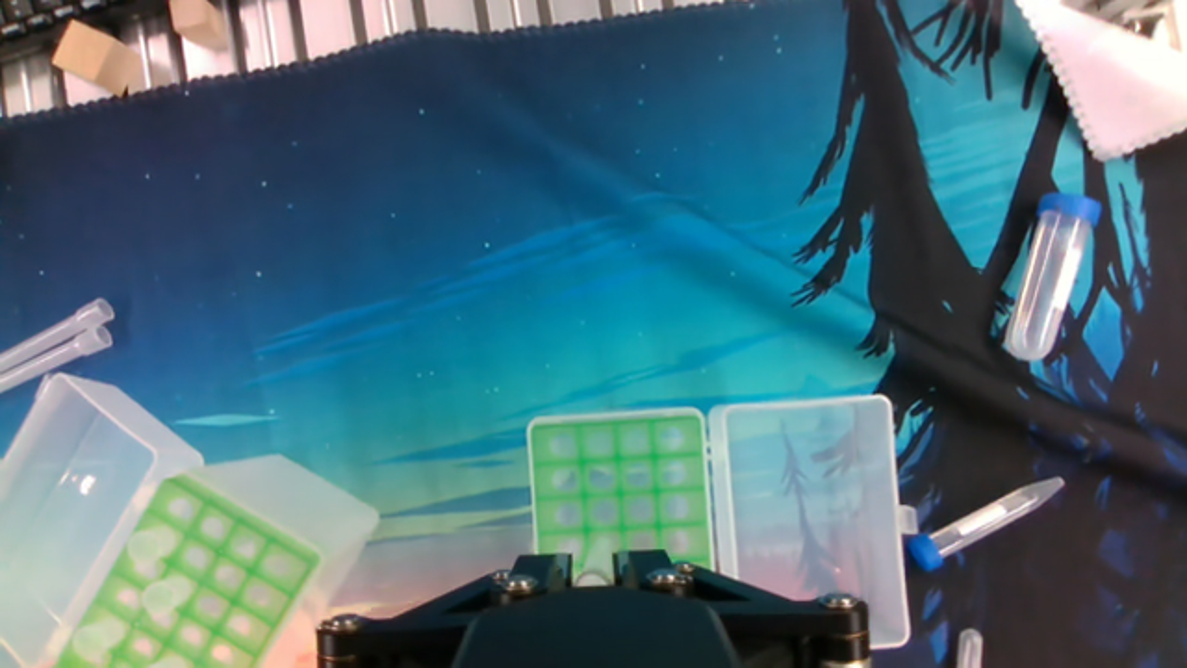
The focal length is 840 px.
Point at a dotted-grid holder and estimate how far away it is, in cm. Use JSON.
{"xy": [620, 481], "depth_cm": 40.7}
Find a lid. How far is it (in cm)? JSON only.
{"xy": [809, 518], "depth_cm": 53.9}
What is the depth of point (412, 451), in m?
0.540
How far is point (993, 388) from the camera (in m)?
0.527
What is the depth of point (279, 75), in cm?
54.7
